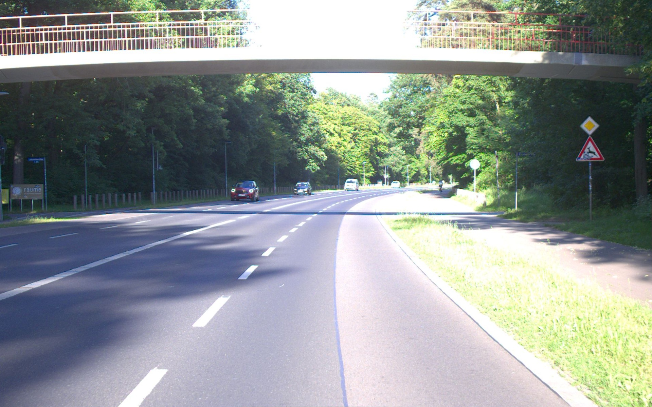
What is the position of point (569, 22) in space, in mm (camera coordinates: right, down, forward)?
(9695, -6921, 45919)

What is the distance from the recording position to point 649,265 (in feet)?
68.6

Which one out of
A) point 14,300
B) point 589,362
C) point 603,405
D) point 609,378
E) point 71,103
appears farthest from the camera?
point 71,103

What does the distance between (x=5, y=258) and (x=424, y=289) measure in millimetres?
9016

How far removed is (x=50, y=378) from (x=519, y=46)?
124ft

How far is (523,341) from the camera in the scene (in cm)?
1154

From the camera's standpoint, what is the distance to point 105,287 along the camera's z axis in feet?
55.4

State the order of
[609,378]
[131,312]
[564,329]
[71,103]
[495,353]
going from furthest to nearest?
[71,103] > [131,312] > [564,329] > [495,353] > [609,378]

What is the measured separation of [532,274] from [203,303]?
19.0 ft

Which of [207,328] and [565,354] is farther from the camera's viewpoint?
[207,328]

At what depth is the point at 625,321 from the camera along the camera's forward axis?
12056 millimetres

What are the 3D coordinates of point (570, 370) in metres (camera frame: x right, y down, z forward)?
(2.05, 1.41, 9.67)

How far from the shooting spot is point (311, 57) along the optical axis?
38.8 m

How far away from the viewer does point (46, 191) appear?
61592 millimetres

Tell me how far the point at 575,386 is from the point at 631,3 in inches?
609

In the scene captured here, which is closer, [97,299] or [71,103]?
[97,299]

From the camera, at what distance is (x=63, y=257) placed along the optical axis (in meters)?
22.6

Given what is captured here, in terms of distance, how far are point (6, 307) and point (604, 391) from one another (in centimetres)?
796

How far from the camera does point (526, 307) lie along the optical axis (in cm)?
1396

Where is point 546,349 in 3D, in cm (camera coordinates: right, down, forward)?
(208, 139, 1082)

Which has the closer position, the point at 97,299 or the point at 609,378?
the point at 609,378

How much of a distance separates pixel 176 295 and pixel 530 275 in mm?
5250

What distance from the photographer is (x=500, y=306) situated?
14.4 metres
